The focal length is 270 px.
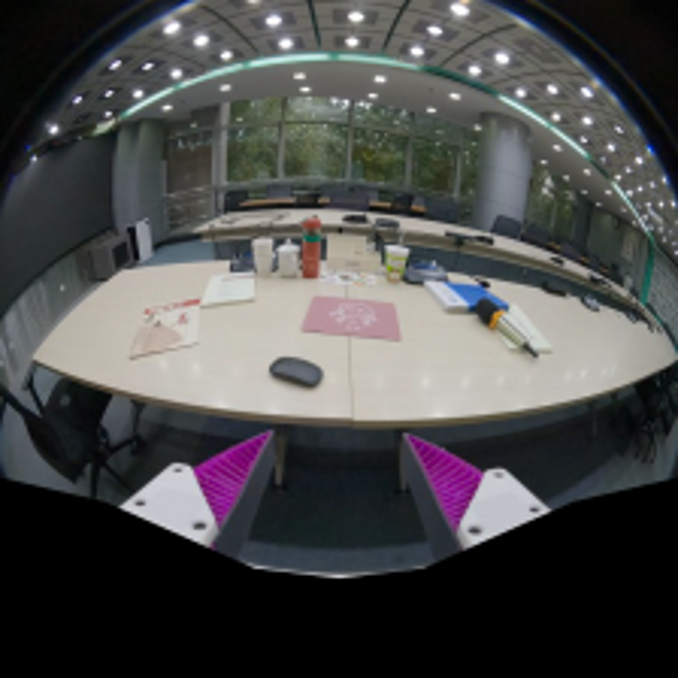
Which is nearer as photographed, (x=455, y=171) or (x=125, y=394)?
(x=125, y=394)

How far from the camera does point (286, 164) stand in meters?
4.437

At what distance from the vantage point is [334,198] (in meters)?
3.109

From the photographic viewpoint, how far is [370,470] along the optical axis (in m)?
1.174

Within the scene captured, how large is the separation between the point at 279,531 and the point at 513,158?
5.135 meters

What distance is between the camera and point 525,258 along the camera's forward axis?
203.3cm

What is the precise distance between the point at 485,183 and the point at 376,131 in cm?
247.0

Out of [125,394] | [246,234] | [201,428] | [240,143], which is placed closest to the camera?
[125,394]

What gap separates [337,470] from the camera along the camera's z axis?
3.834 feet

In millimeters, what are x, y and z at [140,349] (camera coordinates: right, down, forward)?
(-531, 31, 559)

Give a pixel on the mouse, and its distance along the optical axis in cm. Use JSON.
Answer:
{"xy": [295, 373], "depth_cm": 51.9}

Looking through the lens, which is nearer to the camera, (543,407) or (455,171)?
(543,407)

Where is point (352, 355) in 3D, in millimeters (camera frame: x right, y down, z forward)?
(30, 40, 607)

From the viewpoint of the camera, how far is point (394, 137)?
13.764 feet

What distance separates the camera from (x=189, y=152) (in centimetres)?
376.8

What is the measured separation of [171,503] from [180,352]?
1.986 feet

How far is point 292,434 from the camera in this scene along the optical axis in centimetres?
133.0

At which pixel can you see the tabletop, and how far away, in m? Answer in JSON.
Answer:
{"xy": [455, 370], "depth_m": 0.577}

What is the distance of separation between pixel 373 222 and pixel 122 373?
212.8cm

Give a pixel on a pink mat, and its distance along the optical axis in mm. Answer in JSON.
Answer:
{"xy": [352, 316], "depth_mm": 754}
